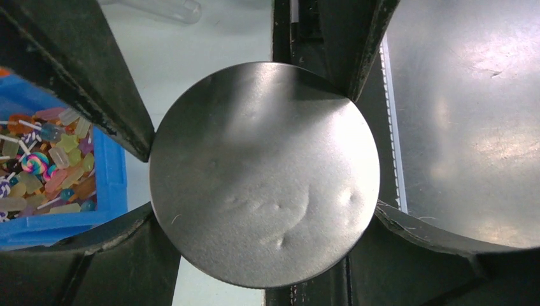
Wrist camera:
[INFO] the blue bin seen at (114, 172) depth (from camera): 302 millimetres
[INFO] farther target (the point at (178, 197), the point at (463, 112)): the point at (463, 112)
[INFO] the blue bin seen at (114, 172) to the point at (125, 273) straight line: 266 millimetres
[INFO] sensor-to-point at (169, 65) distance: 382 millimetres
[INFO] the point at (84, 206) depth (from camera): 291 millimetres
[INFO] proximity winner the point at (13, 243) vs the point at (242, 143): the point at (242, 143)
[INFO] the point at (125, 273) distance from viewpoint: 73 millimetres
